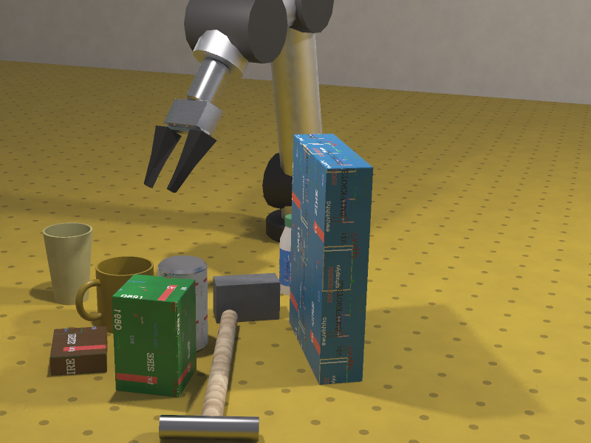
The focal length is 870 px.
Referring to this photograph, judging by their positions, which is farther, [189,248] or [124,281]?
[189,248]

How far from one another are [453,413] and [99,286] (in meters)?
0.520

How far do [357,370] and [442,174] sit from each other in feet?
3.699

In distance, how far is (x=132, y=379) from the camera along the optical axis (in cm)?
106.7

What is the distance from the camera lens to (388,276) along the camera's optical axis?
4.835ft

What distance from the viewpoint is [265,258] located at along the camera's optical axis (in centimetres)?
154.4

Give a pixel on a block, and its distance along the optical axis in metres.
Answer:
[247,296], 1.271 metres

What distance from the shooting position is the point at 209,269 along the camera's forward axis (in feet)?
4.871

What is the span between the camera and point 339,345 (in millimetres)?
1091

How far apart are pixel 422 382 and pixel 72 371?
1.471ft

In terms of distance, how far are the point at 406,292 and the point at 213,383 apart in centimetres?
46.4

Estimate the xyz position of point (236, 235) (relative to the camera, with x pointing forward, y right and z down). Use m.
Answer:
(1.666, -0.113, 0.026)

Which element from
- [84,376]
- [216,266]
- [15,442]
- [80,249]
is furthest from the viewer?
[216,266]

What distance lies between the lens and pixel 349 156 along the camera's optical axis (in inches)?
42.51

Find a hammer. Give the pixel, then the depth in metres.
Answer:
[214,399], 1.009 metres

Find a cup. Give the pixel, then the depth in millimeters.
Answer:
(69, 259), 1297 millimeters

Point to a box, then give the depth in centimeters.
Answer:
(79,351), 111.9 centimeters

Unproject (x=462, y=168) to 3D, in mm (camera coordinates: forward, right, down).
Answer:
(2217, 427, -135)

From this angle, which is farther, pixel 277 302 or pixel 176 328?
pixel 277 302

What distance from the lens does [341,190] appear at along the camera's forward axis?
1.029m

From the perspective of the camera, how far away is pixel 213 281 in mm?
1285
